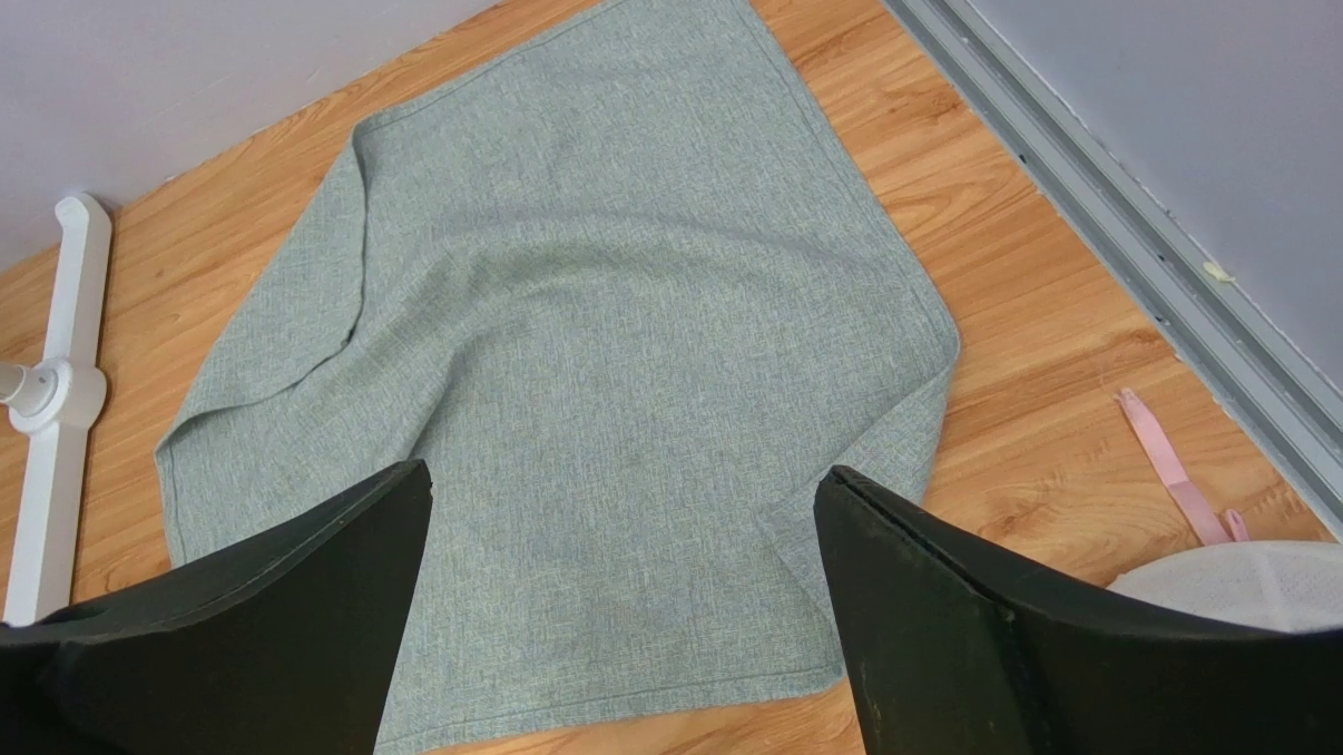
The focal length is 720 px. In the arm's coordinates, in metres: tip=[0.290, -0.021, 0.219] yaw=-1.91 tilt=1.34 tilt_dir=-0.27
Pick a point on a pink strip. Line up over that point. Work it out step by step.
Pink strip: pixel (1175, 476)
Where the gripper would land: (753, 621)
Error right in the picture: about 0.181 m
Error up in the picture: about 0.050 m
Picture right, in the arm's axes = (cos(yaw), sin(yaw)) = (cos(-1.91), sin(-1.91)) = (-0.333, -0.943)
Picture up, in the arm's axes = (-sin(yaw), cos(yaw)) = (0.943, -0.333)
Move = error right * picture right + error up * picture up = 0.181 * (-0.333, -0.943) + 0.050 * (0.943, -0.333) = (-0.013, -0.187) m
Goal = tip + move = (0.290, -0.021) + (-0.013, -0.187) = (0.277, -0.208) m
Distance to move = sqrt((-0.013)^2 + (-0.187)^2) = 0.187 m
Lined up before the move (within 0.02 m)? 0.187 >= 0.02, so no
